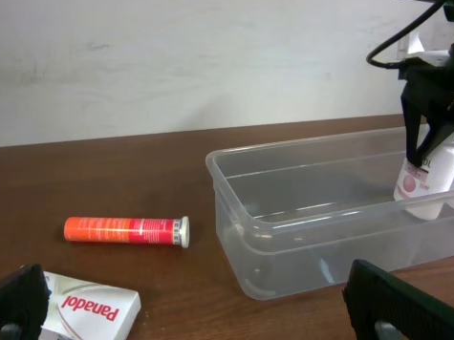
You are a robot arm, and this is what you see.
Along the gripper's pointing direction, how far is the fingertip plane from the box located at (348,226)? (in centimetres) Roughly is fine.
approx. 14 centimetres
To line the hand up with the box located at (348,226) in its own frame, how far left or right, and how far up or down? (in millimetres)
124 millimetres to the right / 84 millimetres down
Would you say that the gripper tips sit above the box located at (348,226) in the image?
no
